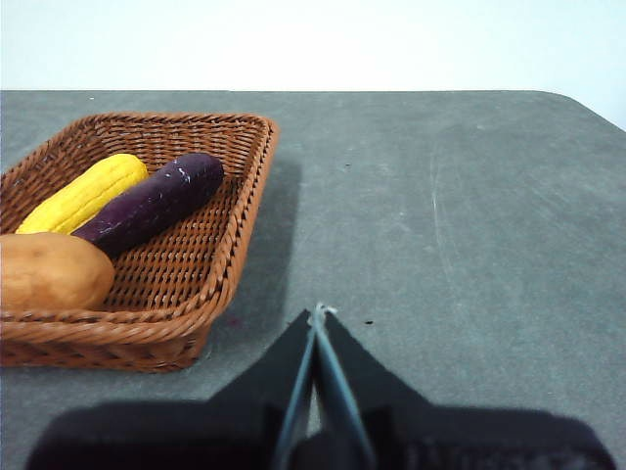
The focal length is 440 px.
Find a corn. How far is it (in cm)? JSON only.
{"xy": [76, 201], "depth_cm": 31.7}
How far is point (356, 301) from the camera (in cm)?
30.8
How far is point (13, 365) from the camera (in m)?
0.25
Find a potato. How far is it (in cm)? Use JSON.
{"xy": [53, 271], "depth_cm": 23.0}
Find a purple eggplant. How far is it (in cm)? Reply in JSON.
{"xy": [186, 183], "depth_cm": 34.8}
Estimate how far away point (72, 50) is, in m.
0.67
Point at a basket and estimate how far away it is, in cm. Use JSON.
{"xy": [177, 281], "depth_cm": 31.0}
